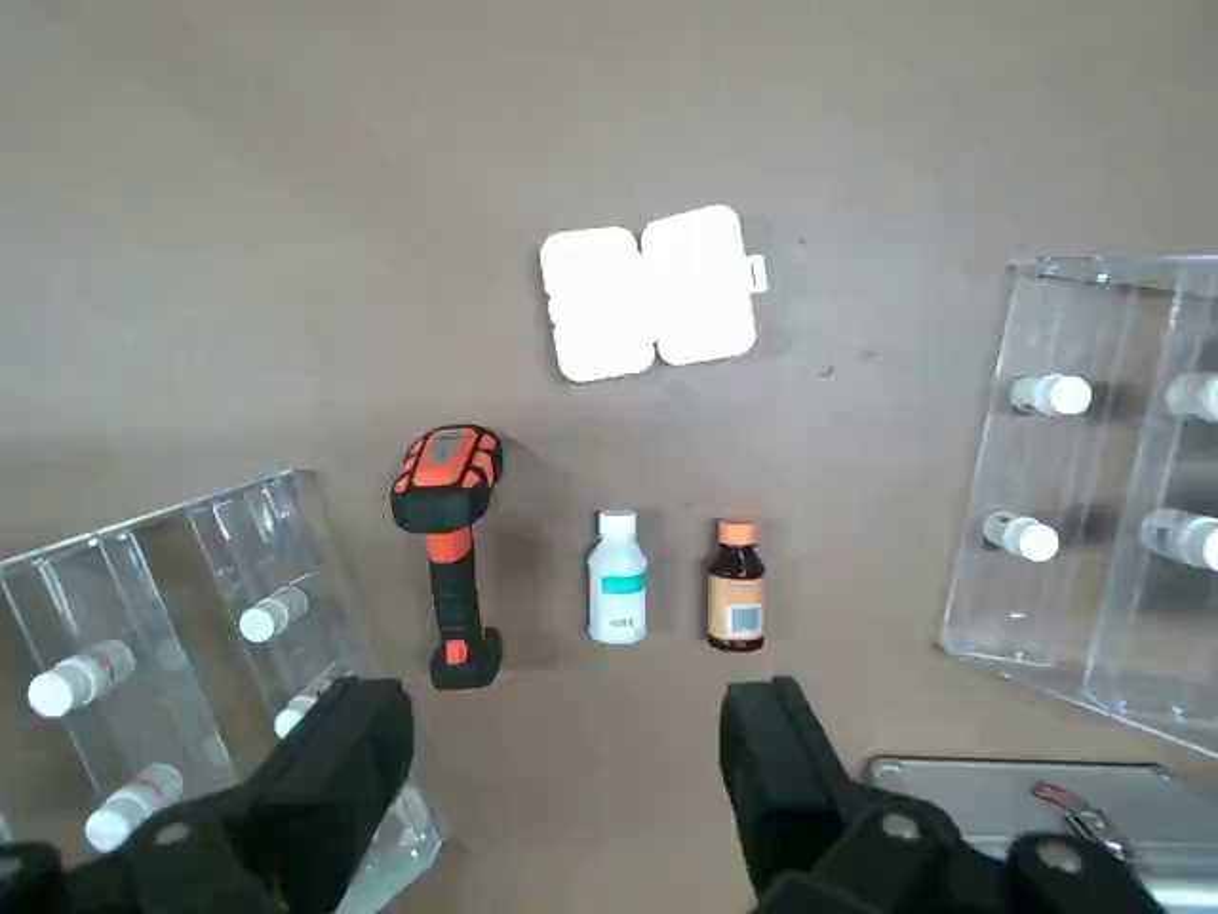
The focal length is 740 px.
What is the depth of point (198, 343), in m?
0.589
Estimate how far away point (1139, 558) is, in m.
0.567
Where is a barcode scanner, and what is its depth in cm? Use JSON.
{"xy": [448, 553], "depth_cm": 50.5}
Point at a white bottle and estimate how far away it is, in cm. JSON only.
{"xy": [613, 577], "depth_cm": 55.8}
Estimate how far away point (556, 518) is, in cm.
59.7
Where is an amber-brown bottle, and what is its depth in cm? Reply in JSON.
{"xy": [737, 589], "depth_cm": 55.6}
